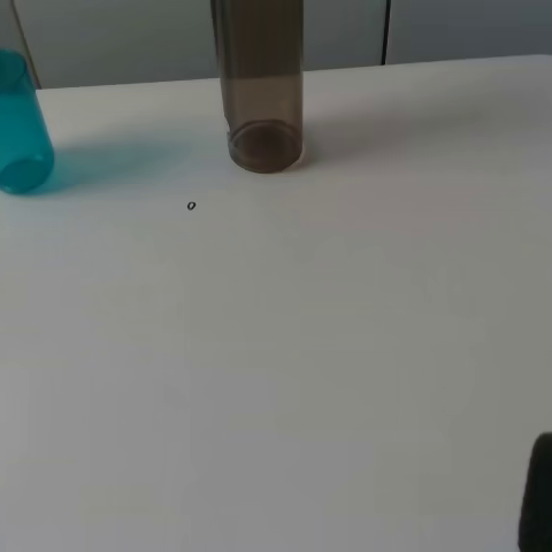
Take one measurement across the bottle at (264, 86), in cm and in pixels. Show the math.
True span ≈ 5.7 cm
Edges: (222, 86), (301, 86)
Apparent span = 301 − 222 = 79 px
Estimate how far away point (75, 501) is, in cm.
37.7
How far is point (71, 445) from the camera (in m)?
0.40
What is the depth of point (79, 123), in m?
0.61
